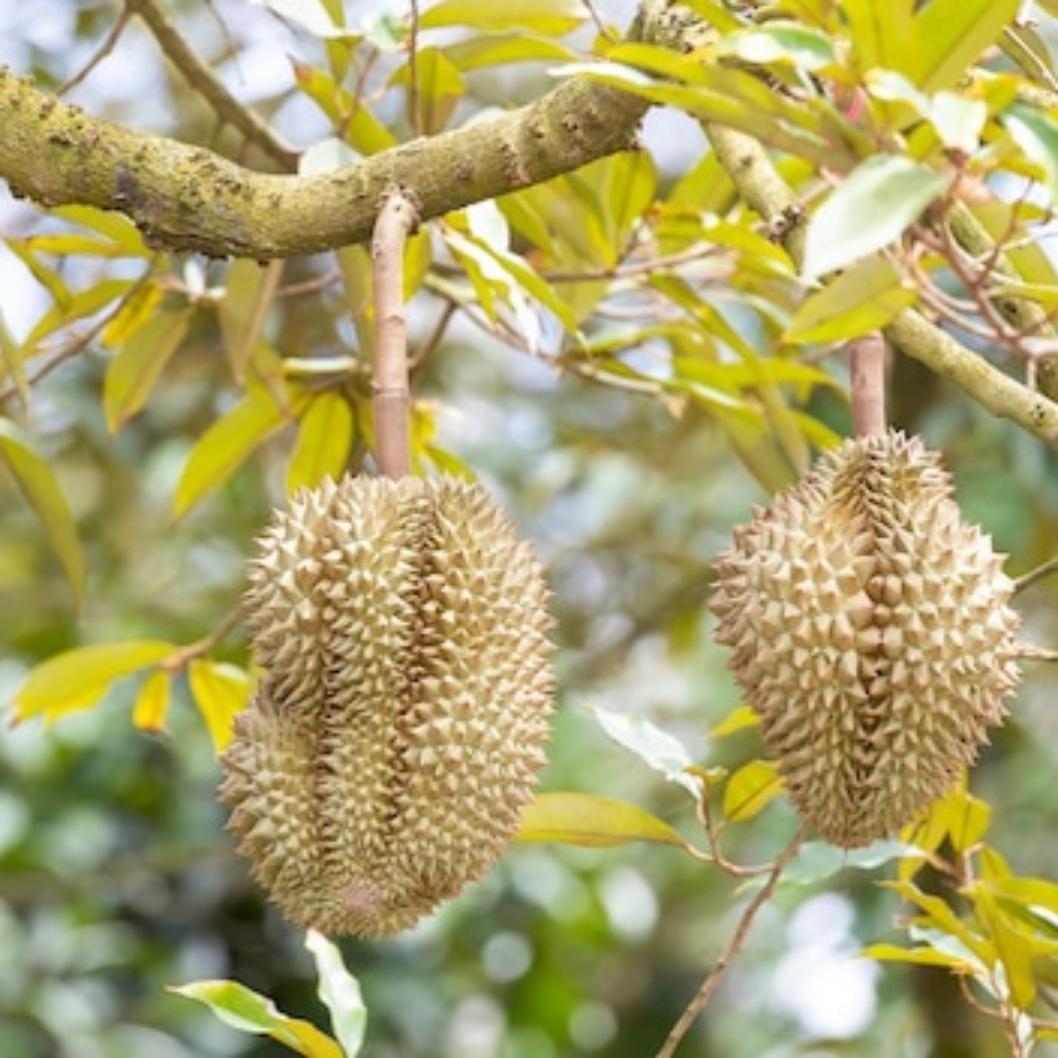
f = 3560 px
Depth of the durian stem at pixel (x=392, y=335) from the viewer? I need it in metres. 1.61 m.
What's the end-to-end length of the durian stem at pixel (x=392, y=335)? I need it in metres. 0.13 m.
